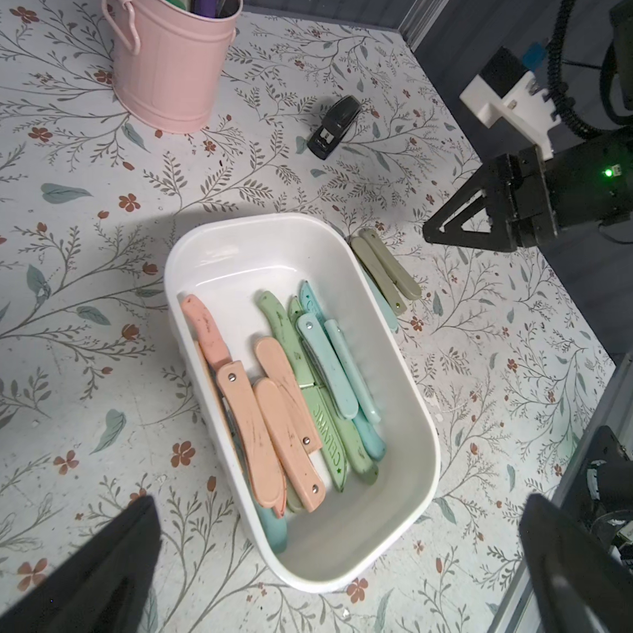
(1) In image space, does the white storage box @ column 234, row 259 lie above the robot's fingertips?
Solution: yes
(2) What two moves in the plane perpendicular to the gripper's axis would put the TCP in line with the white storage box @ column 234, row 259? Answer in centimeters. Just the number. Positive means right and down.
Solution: -9.0, 2.4
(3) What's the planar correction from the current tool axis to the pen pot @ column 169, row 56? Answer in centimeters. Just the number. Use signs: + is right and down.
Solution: -13.9, -12.2
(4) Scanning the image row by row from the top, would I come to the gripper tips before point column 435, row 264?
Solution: no
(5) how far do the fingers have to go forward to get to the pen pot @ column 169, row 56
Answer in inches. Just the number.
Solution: 11.5
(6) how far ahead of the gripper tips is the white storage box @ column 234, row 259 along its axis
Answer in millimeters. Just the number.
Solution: 241
